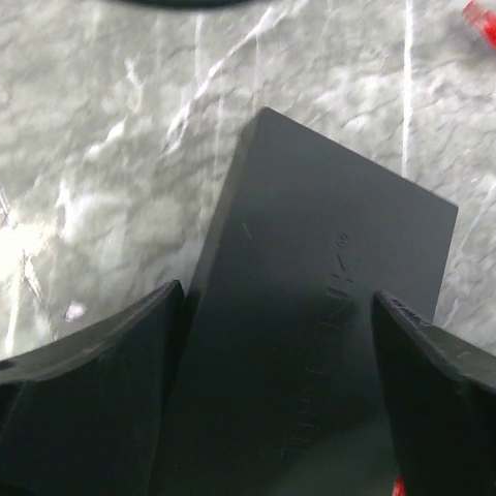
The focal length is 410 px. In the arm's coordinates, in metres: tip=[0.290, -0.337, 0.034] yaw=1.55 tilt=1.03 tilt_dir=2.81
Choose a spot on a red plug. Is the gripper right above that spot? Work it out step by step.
Red plug: pixel (487, 21)
Where the gripper would land: (280, 298)
Error right in the image ≈ 0.135 m
Error up in the image ≈ 0.158 m
Image right, in the arm's axes = (cos(yaw), sin(yaw)) = (cos(1.55), sin(1.55)) = (0.021, 1.000)
Image up, in the arm's axes = (-sin(yaw), cos(yaw)) = (-1.000, 0.021)
Move = error right × image right + error up × image up = 0.135 × (0.021, 1.000) + 0.158 × (-1.000, 0.021) = (-0.155, 0.138) m
Goal = tip + move = (0.290, -0.337) + (-0.155, 0.138) = (0.135, -0.199) m
Length of the move = √((-0.155)² + 0.138²) = 0.208 m
Lined up (within 0.02 m)? 0.208 ≥ 0.02, so no
